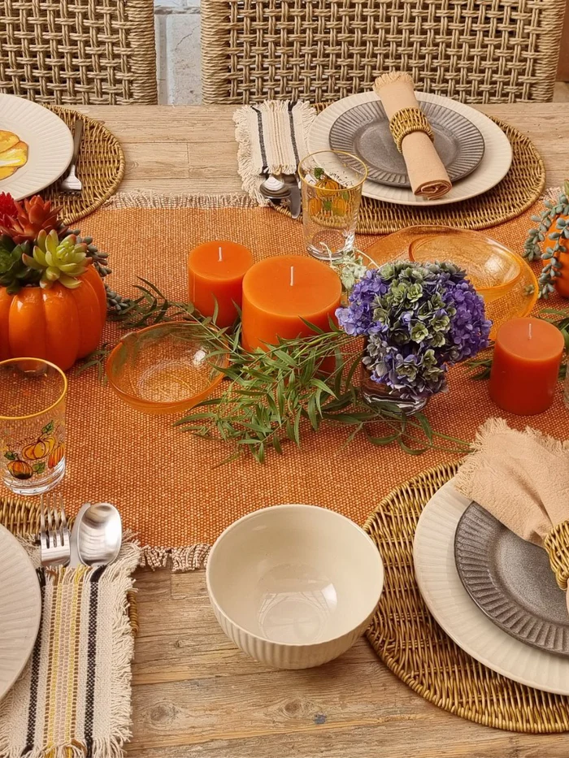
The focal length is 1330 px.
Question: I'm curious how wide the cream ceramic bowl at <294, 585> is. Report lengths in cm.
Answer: Just about 15.4 centimeters.

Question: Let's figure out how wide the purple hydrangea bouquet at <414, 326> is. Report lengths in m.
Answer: Around 0.149 meters, I'd say.

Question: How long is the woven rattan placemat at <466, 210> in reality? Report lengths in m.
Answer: My estimate is 0.347 meters.

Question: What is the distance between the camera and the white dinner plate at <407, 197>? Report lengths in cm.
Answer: I'd estimate 170.9 centimeters.

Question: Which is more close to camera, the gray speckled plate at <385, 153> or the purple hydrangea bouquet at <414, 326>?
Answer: The closer one is the purple hydrangea bouquet.

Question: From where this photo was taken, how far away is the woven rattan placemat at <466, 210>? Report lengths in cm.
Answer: 171.8 centimeters.

